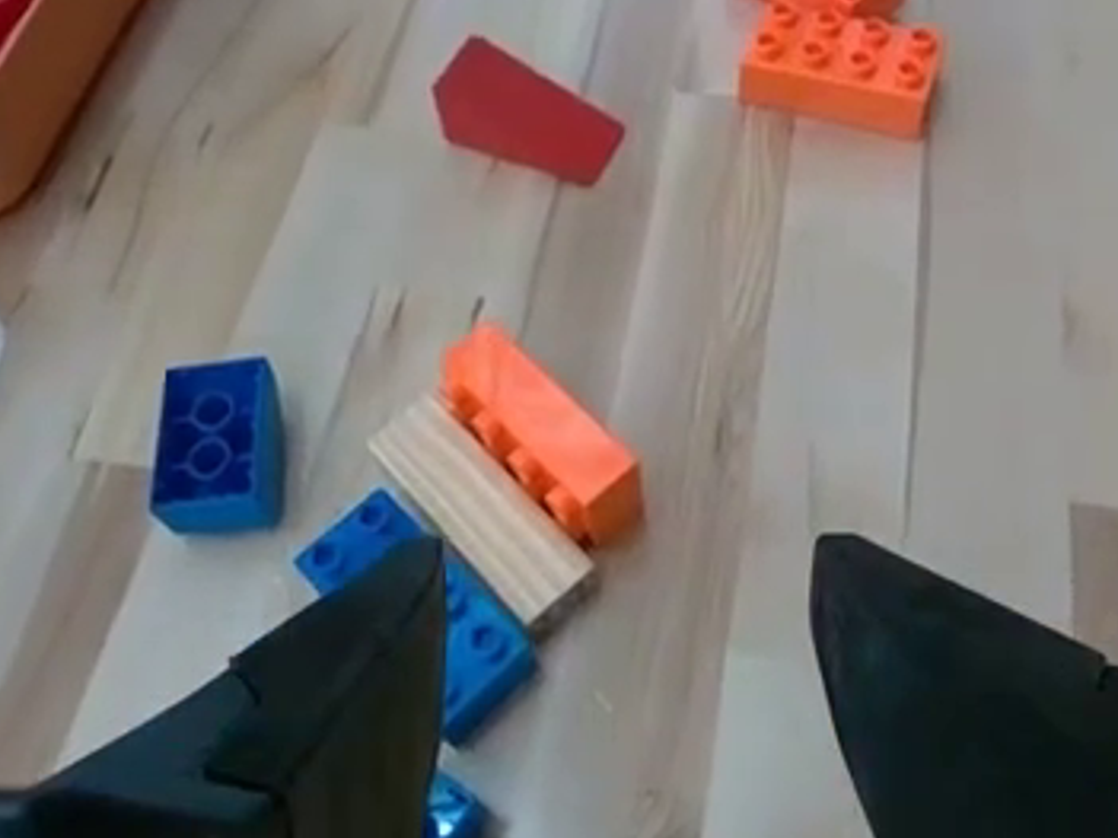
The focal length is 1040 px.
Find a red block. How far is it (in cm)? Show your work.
Pixel: (511, 113)
Edges: (440, 74), (601, 171)
Size in the image = sqrt((601 - 440)^2 + (171 - 74)^2) = 188 px
Actual size: about 6.6 cm
Depth = focal length * actual size / size in the image = 1040 * 6.6 / 188 = 36.5 cm
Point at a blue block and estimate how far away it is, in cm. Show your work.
Pixel: (215, 495)
Edges: (216, 364), (216, 530)
Size in the image = 530 - 364 = 166 px
Actual size: about 5.2 cm
Depth = focal length * actual size / size in the image = 1040 * 5.2 / 166 = 32.6 cm
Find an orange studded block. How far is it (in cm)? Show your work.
Pixel: (511, 403)
Edges: (455, 348), (633, 526)
Size in the image = sqrt((633 - 455)^2 + (526 - 348)^2) = 252 px
Actual size: about 7.1 cm
Depth = focal length * actual size / size in the image = 1040 * 7.1 / 252 = 29.3 cm
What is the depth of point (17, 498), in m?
0.33
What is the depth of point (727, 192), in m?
0.35
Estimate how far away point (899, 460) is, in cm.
29.7
